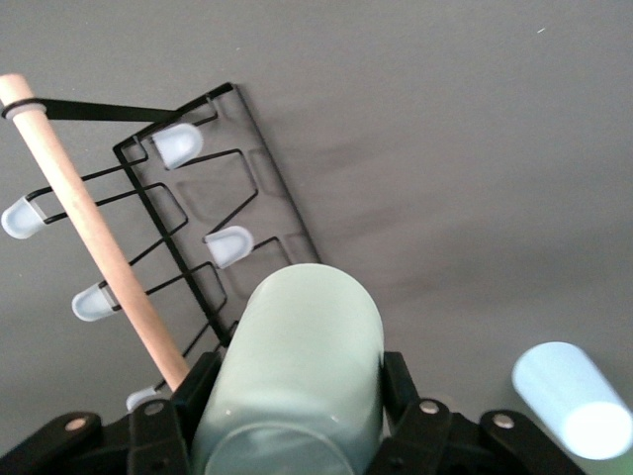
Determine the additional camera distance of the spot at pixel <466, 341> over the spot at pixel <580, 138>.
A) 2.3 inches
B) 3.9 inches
A
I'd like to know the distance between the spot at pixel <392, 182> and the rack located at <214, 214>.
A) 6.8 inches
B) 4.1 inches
A
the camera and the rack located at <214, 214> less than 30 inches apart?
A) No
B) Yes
B
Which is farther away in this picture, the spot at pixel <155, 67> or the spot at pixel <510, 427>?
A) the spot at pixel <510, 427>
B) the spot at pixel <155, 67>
B
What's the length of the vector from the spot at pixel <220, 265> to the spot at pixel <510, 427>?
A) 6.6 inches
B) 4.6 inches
A
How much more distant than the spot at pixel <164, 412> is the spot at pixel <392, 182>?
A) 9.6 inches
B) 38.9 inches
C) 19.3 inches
A
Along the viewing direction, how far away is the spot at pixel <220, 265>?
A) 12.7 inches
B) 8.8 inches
B
